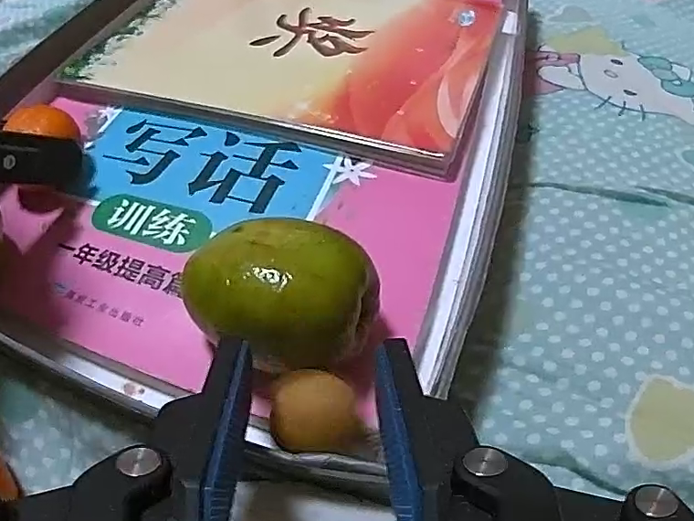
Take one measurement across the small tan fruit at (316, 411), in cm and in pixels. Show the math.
Actual size ≈ 2.1 cm
Edges: (270, 411), (360, 411)
Apparent size = 360 - 270 = 90 px
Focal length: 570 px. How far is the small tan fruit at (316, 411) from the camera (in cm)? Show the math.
Depth = focal length * actual size / apparent size = 570 * 2.1 / 90 = 13.3 cm
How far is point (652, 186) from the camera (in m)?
0.19
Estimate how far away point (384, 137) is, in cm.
21.5
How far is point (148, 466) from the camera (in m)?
0.07
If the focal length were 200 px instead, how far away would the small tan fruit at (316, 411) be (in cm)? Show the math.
Depth = focal length * actual size / apparent size = 200 * 2.1 / 90 = 4.7 cm
